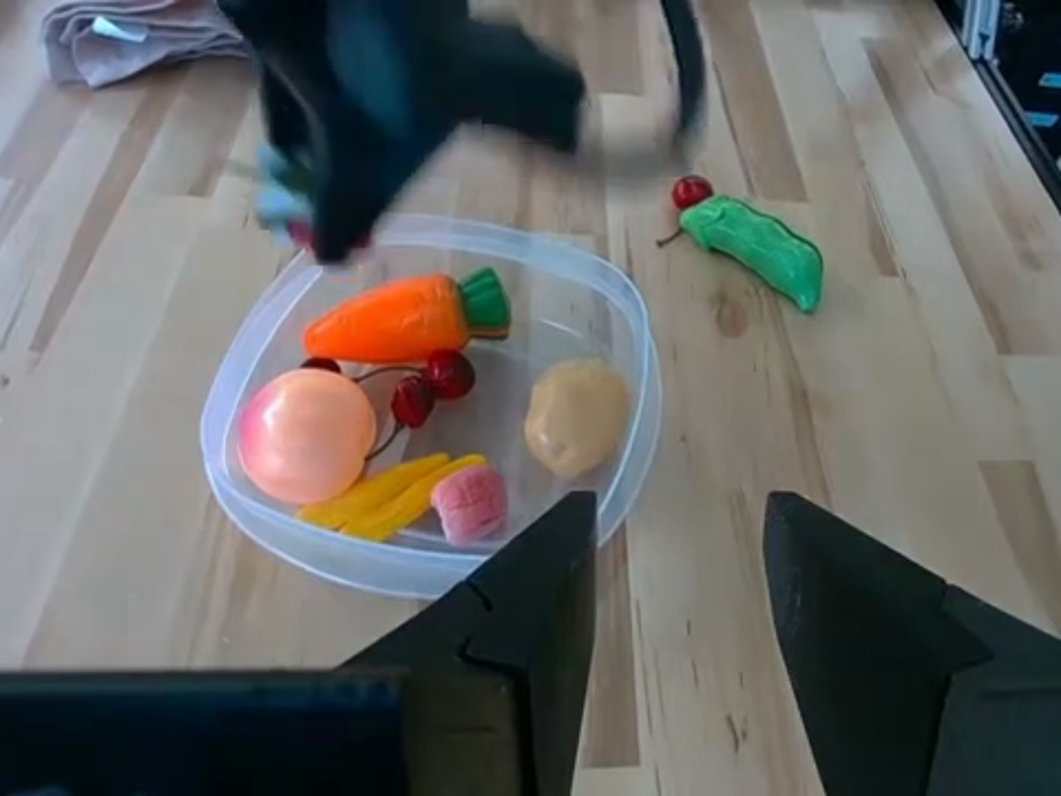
Standing equally far from each, which of the tupperware or the green pepper near (728,228) would call for the longer focal length to fill the shot? Answer in JSON.
=> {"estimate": "the green pepper"}
A vertical line sweeps across the photo from right to left. Which does it reach last, the carrot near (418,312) or the green pepper near (728,228)? Answer in JSON.
=> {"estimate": "the carrot"}
If the carrot tows the green pepper near (728,228) behind it, which way is the pair heading in the image, right or left? Answer in JSON.
=> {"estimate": "left"}
Is a small cleared corner of the counter enough for the carrot if it's enough for the tupperware? Answer in JSON.
=> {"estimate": "yes"}
